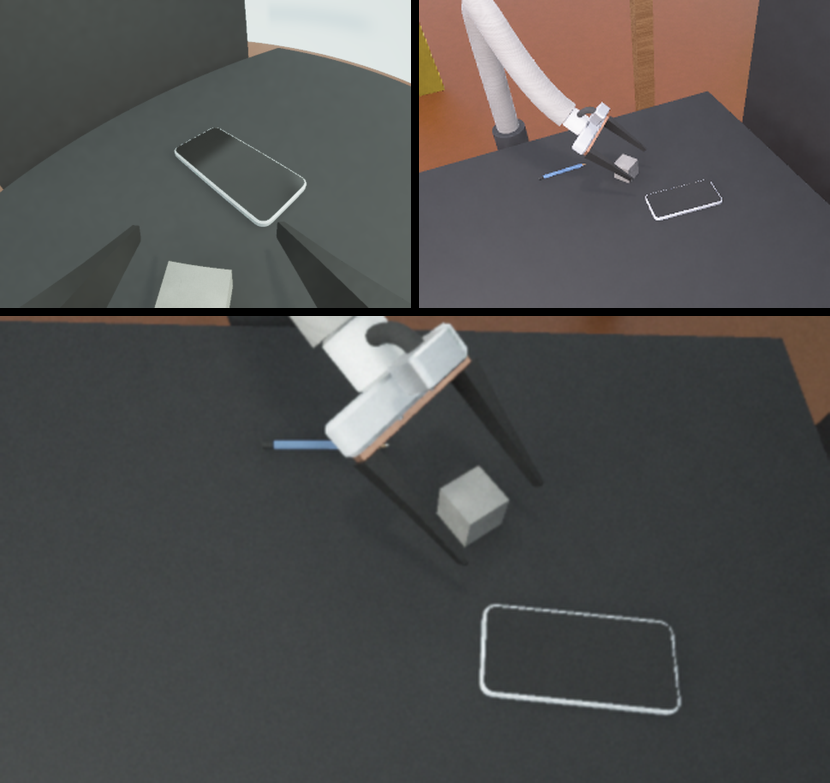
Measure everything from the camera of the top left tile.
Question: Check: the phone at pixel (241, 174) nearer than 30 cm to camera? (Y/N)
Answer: Y.

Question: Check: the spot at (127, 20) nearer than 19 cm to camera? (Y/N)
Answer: N.

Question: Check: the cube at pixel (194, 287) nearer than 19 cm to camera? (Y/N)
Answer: Y.

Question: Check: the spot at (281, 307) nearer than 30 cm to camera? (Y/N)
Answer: Y.

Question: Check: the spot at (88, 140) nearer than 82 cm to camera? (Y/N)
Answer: Y.

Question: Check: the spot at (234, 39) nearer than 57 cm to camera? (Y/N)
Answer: N.

